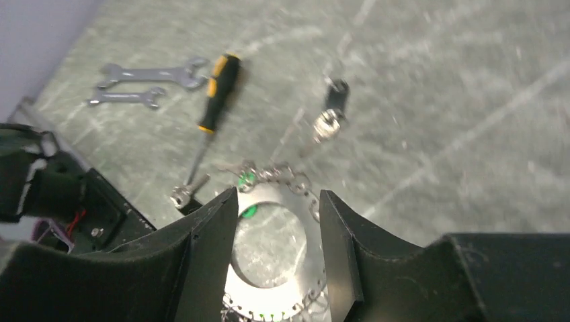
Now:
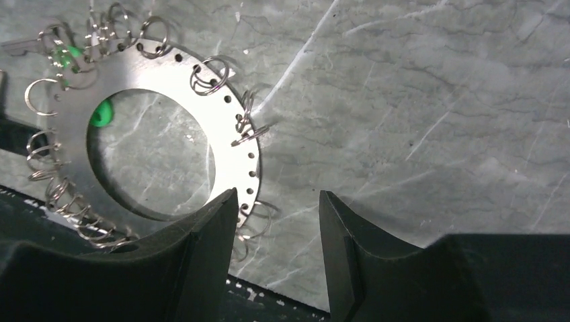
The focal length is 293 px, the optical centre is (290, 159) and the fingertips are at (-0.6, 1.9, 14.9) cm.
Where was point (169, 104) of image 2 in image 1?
[289, 216]
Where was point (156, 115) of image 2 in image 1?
[280, 220]
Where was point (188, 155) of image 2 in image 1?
[288, 248]
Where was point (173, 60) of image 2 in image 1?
[303, 194]
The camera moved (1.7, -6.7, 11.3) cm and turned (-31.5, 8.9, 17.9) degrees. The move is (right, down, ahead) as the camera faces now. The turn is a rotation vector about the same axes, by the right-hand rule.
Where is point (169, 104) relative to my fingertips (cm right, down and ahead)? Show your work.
In image 1: (289, 216)
Lens distortion: small
With the camera's turn undone = (289, 216) rotated by (31.5, -8.9, -17.9) degrees = (234, 57)
Shift in x = 234 − 169 = 65 px
Pixels from centre = 234 − 290 = -56 px
Depth = (focal length × move right − pixels from centre × move ahead) ÷ shift = (293 × 1.7 − (-56) × 11.3) ÷ 65 = (498.1 − (-632.8)) ÷ 65 = 1130.9 ÷ 65 = 17.4 cm
Right of the camera = (x − centre x) × depth ÷ focal length = (169 − 290) × 17.4 ÷ 293 = -7.2 cm
Down from the camera = (y − centre y) × depth ÷ focal length = (104 − 159) × 17.4 ÷ 293 = -3.3 cm
Offset = (right, down, depth) − fingertips = (-7.2, -3.3, 17.4) − (-0.6, 1.9, 14.9) = (-6.6, -5.2, 2.5) cm
Would closing now pinch that exact spot? no
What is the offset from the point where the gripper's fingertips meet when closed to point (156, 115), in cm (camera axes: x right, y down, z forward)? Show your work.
In image 1: (280, 220)
Lens distortion: small
With the camera's turn undone = (280, 220) rotated by (31.5, -8.9, -17.9) degrees = (226, 64)
Shift in x = 226 − 156 = 70 px
Pixels from centre = 226 − 290 = -64 px
Depth = (focal length × move right − pixels from centre × move ahead) ÷ shift = (293 × 1.7 − (-64) × 11.3) ÷ 70 = (498.1 − (-723.2)) ÷ 70 = 1221.3 ÷ 70 = 17.4 cm
Right of the camera = (x − centre x) × depth ÷ focal length = (156 − 290) × 17.4 ÷ 293 = -8.0 cm
Down from the camera = (y − centre y) × depth ÷ focal length = (115 − 159) × 17.4 ÷ 293 = -2.6 cm
Offset = (right, down, depth) − fingertips = (-8.0, -2.6, 17.4) − (-0.6, 1.9, 14.9) = (-7.4, -4.5, 2.5) cm
Would closing now pinch that exact spot? no
